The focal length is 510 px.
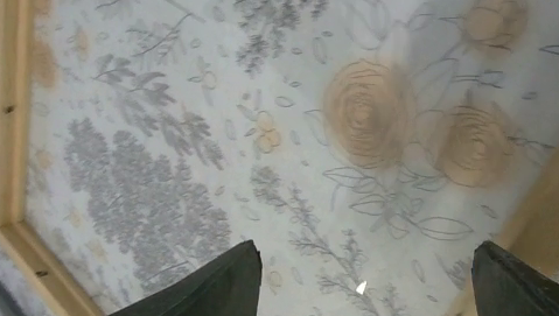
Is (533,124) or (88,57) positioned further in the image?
(88,57)

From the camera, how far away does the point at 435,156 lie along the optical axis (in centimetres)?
16.5

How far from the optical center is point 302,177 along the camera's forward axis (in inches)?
8.24

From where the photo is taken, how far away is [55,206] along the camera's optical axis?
1.221ft

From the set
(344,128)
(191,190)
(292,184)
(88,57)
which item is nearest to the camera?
(344,128)

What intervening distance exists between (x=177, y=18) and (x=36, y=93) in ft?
0.51

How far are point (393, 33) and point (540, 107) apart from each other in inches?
2.17

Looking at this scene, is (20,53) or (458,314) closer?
(458,314)

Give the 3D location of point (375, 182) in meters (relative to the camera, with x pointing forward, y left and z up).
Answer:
(0.184, -0.036, -0.009)

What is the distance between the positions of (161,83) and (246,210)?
7.7cm

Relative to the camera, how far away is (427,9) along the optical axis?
159mm

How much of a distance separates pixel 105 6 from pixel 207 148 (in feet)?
0.32

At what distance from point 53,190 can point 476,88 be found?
30.8cm

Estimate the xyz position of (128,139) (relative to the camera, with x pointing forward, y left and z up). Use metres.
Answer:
(0.293, 0.080, 0.009)

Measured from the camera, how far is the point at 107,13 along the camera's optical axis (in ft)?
0.93

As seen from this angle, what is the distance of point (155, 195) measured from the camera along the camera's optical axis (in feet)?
0.94

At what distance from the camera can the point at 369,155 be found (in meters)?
0.18

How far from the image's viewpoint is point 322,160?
0.656ft

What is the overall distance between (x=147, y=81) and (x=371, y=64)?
134mm

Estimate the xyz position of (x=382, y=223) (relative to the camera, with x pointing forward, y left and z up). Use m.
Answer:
(0.185, -0.039, -0.025)

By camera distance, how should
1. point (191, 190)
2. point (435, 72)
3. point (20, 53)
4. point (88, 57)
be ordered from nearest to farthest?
1. point (435, 72)
2. point (191, 190)
3. point (88, 57)
4. point (20, 53)

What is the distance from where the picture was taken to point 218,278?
0.11m

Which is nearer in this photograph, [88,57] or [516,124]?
[516,124]
